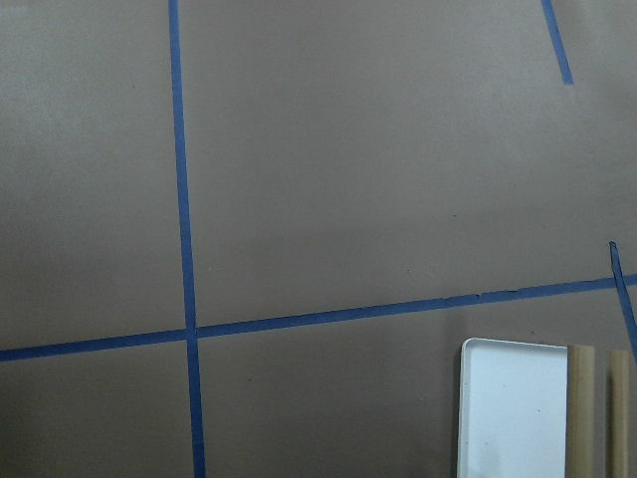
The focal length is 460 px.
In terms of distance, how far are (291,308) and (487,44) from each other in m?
0.34

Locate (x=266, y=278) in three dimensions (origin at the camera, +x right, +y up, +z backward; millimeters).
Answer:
(-49, -34, -434)

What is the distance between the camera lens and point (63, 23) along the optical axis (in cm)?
49.3

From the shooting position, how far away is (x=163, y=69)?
0.48 metres

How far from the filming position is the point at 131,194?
45.1 cm

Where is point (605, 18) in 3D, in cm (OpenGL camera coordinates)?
(30.9, 24.0, -49.5)

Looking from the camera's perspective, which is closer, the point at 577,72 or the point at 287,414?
the point at 287,414

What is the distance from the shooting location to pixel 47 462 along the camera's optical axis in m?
0.40

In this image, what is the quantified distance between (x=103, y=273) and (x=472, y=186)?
1.191 ft

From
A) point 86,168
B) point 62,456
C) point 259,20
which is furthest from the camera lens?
point 259,20

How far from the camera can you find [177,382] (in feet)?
1.36

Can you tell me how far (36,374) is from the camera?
414mm

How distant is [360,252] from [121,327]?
23.1cm

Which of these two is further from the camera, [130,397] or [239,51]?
[239,51]

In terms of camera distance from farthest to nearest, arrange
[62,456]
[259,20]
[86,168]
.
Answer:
[259,20], [86,168], [62,456]

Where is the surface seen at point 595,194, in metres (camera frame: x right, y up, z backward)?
(0.271, 0.046, -0.452)

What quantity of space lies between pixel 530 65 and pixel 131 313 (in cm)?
47.0

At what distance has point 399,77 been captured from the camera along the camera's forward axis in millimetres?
480

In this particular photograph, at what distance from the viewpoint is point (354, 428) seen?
406 mm

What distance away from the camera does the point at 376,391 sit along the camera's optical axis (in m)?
0.41

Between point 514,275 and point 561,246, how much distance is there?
56 millimetres

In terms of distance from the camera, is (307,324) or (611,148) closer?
(307,324)

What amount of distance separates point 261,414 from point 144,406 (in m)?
0.10
